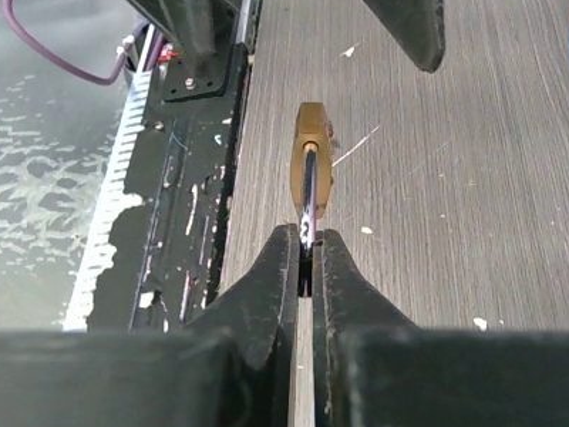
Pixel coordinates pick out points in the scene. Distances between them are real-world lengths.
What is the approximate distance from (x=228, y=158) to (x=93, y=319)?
0.17 meters

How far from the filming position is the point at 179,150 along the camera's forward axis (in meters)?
0.53

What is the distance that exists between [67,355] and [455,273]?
1.204 feet

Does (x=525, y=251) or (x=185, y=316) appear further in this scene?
(x=185, y=316)

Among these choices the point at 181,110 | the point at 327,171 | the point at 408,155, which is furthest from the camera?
the point at 181,110

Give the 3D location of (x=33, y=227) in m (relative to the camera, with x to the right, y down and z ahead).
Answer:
(-0.237, 0.012, 0.542)

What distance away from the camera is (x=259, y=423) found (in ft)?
0.21

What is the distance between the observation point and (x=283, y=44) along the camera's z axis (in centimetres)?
55.0

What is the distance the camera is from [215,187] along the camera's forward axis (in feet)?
1.61

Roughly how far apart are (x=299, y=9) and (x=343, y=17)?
56 millimetres

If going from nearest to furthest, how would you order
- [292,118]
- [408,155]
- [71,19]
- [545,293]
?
[545,293] → [408,155] → [292,118] → [71,19]

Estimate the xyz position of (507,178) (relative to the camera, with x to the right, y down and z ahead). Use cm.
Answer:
(16.2, -2.5, 39.6)

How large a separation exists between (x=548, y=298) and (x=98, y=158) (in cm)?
42.1

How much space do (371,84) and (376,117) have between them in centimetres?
3.8

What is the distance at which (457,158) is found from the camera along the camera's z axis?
0.42 meters

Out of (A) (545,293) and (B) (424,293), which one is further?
(B) (424,293)

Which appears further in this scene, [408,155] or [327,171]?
[408,155]

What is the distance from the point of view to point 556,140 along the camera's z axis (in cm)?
39.6

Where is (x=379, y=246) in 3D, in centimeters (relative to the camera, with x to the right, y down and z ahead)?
(6.9, 2.4, 40.7)

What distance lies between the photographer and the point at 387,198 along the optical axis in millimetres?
424

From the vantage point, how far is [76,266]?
1.637ft

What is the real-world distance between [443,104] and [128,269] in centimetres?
29.4

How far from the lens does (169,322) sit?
441 mm
